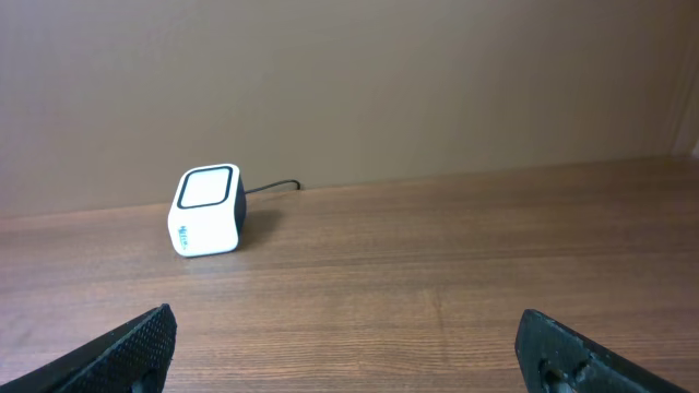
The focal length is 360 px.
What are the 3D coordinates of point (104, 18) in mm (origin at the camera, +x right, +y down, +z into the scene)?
(-366, -268, 530)

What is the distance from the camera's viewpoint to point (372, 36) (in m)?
0.536

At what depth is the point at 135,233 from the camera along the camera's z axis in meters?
0.571

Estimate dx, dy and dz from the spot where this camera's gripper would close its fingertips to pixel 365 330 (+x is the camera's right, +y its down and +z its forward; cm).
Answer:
(1.8, 9.4, 24.2)

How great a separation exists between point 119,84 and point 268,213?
1.057 ft

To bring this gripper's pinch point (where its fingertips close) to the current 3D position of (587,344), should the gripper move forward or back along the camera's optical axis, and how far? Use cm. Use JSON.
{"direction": "back", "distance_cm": 2.4}

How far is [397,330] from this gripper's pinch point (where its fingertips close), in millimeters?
260

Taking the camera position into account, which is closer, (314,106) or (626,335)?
(626,335)

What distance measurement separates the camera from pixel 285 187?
654 mm

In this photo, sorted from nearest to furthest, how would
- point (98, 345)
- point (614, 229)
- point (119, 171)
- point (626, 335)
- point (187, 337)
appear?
point (98, 345) < point (626, 335) < point (187, 337) < point (614, 229) < point (119, 171)

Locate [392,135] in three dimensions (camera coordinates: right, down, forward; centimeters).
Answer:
(7.9, -10.1, 60.6)

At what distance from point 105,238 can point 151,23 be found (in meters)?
0.346

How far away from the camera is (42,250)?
0.555 m

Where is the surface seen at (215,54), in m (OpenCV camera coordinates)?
(-0.204, -0.221, 0.552)

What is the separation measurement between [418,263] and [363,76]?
1.019 ft

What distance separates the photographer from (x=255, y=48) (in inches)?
21.52

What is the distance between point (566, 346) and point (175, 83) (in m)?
0.633

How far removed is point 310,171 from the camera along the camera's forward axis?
0.639 metres

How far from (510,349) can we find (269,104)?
483mm

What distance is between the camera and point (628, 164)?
1.969 feet

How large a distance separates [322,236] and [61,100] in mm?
503

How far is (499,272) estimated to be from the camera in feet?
1.278

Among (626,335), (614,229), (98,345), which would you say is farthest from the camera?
(614,229)

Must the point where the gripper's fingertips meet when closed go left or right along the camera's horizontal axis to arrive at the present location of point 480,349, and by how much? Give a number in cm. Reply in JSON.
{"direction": "right", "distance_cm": 11.5}

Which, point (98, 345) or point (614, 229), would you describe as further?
point (614, 229)

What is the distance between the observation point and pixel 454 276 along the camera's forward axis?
39.2 centimetres

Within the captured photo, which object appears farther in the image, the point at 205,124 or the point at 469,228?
the point at 205,124
